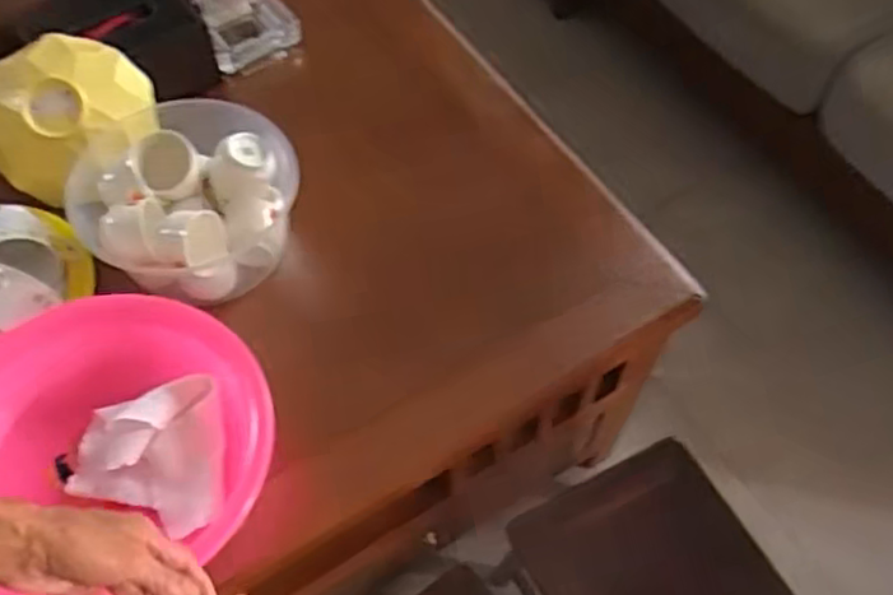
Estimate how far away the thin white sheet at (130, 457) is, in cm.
79.9
